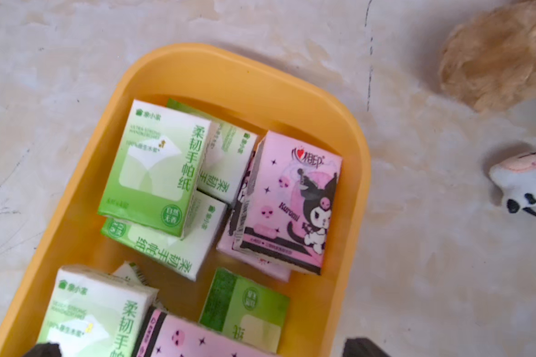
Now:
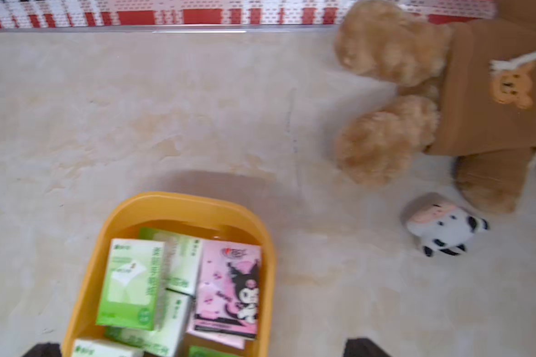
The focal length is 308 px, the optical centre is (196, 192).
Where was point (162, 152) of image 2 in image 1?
[195, 11]
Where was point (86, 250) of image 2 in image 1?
[74, 118]
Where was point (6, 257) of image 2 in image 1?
out of view
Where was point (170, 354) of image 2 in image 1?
[192, 273]
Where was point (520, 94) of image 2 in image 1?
out of view
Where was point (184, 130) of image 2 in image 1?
out of view
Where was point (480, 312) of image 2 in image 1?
out of view
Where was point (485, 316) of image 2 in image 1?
out of view
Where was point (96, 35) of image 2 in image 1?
out of view
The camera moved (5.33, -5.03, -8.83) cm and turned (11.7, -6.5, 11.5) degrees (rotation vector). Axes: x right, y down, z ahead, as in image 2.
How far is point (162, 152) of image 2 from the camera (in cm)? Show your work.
In image 1: (195, 11)
Lens distortion: small, but non-square pixels can throw off triangulation
Estimated depth: about 41.1 cm
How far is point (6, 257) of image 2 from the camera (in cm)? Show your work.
In image 1: out of view, so can't triangulate
Estimated depth: about 37.6 cm
